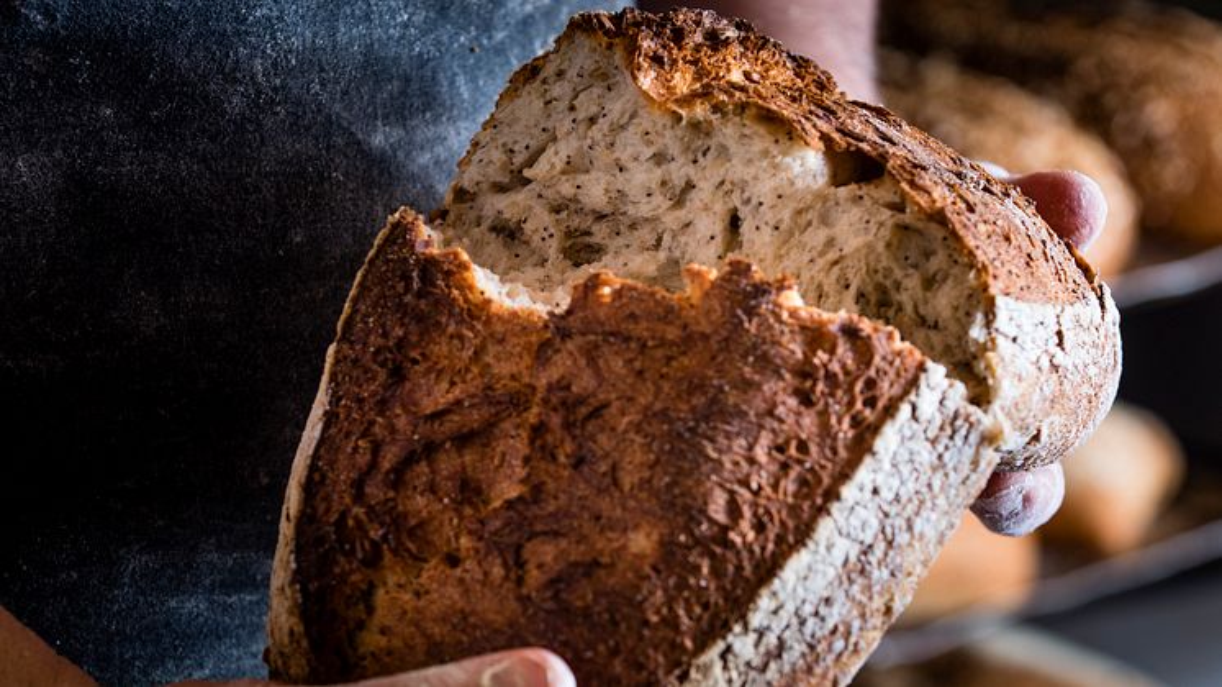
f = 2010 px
1. camera to the crusty bread at 783,207 distance pls
In inches, please.
about 18 inches
